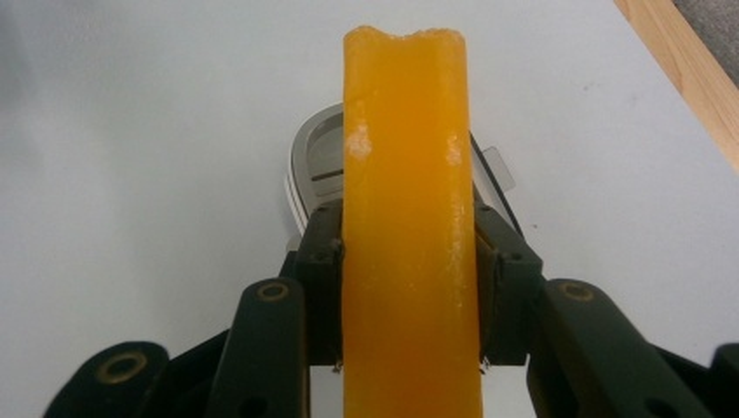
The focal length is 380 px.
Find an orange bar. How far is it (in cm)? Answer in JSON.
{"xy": [408, 298], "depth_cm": 7.9}
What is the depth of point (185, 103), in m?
0.23
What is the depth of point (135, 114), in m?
0.23
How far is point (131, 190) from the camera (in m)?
0.22
